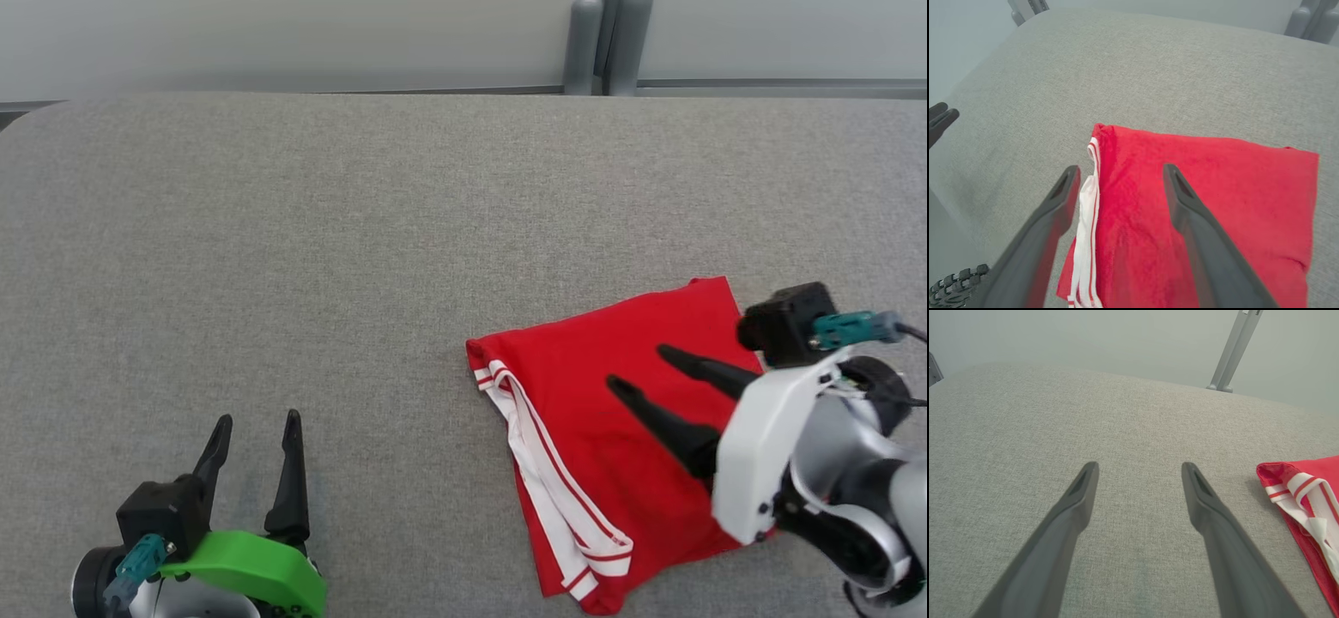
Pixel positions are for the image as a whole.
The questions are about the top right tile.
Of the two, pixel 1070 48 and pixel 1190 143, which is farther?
pixel 1070 48

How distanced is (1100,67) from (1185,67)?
0.142 meters

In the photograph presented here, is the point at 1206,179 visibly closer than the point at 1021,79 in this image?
Yes

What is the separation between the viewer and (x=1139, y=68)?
1.116ft

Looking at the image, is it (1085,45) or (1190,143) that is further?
(1085,45)

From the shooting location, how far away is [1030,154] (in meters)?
0.299

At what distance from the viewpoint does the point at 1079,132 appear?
303 millimetres

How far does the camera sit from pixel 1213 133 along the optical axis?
26.2 centimetres

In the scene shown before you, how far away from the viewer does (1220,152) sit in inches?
9.51

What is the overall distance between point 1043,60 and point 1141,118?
0.253m

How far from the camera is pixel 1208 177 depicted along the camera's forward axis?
229 mm

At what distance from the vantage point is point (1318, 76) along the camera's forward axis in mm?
265

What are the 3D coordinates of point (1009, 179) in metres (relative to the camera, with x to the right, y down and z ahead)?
(-0.179, 0.037, 0.285)

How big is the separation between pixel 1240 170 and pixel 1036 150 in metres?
0.264

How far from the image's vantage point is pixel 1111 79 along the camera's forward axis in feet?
1.126

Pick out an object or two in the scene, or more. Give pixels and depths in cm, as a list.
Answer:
- garment [1225, 197]: 21.6 cm

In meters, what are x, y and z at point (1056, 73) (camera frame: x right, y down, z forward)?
(-0.144, -0.148, 0.375)

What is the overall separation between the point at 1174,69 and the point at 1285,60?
0.464 feet
